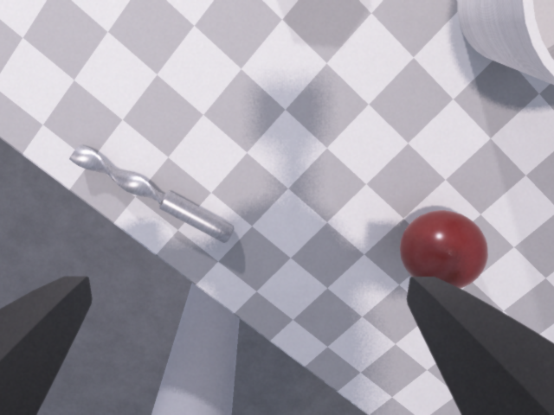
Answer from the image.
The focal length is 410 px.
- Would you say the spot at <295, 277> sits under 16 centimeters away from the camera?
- No.
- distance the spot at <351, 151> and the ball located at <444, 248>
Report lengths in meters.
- Around 0.068 meters.
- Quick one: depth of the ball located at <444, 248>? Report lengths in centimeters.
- Somewhere near 20.6 centimeters.
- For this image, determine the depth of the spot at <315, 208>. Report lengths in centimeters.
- Its depth is about 23.8 centimeters.
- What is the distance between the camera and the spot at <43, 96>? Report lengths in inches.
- 8.3 inches or so.
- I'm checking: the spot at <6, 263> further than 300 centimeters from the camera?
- No.
